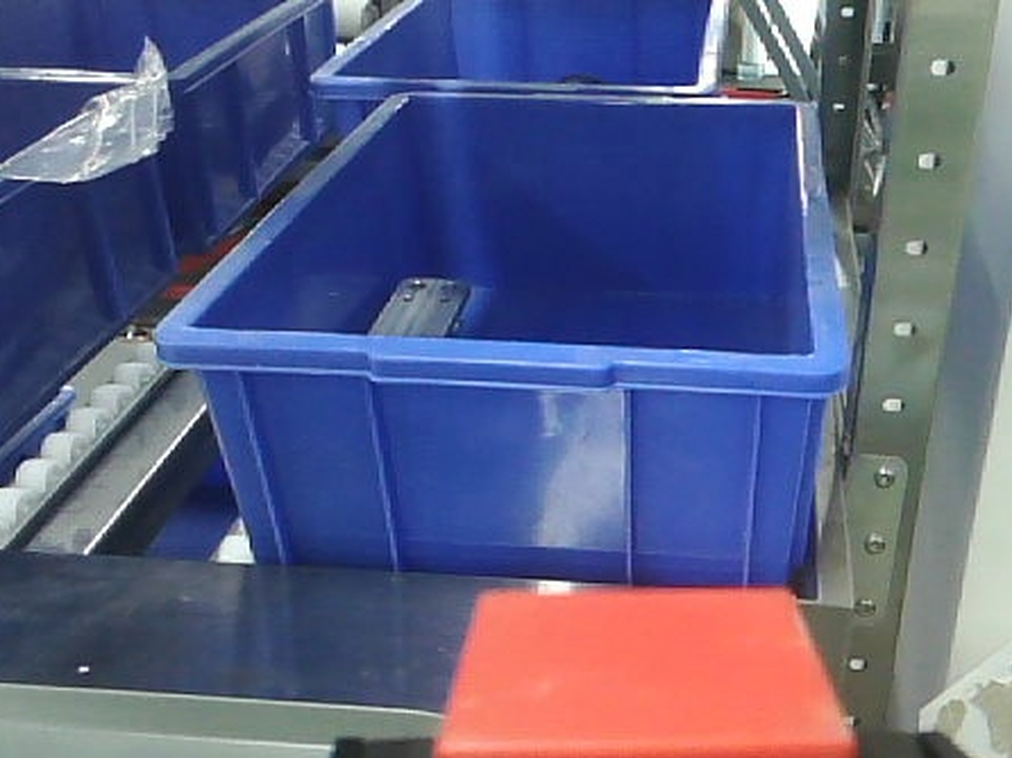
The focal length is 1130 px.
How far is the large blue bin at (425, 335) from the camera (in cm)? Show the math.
Physical span: about 34.4 cm
Endpoints: (160, 329), (845, 345)
Span in the image = sqrt((845 - 160)^2 + (345 - 329)^2) = 685 px
Depth = focal length * physical span / span in the image = 1130 * 34.4 / 685 = 56.7 cm
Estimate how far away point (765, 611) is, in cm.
10.4
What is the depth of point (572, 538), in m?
0.62
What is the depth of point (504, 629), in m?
0.10
